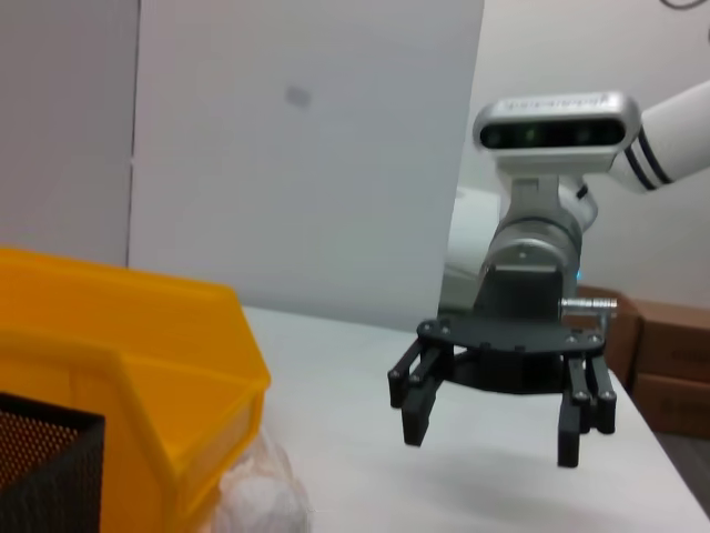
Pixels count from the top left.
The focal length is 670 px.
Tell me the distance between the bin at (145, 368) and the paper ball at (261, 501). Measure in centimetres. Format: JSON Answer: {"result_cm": 15.1}
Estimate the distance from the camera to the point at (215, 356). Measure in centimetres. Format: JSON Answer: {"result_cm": 46.6}
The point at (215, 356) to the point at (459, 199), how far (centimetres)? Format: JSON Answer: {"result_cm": 238.6}
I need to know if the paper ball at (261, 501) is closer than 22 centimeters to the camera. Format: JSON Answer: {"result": false}
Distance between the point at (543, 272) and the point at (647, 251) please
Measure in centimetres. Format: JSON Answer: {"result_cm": 269.6}
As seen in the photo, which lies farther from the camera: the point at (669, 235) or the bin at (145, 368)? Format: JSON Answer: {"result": "point at (669, 235)"}
